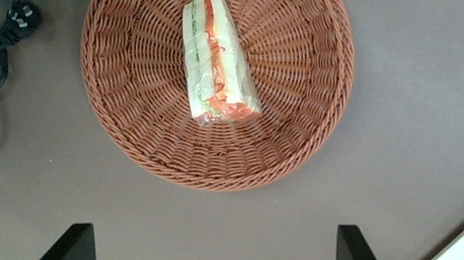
[INFO] can see the basket: Yes
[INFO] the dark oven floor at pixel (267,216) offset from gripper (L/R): No dark oven floor in view
[INFO] sandwich position in the image: (216,60)
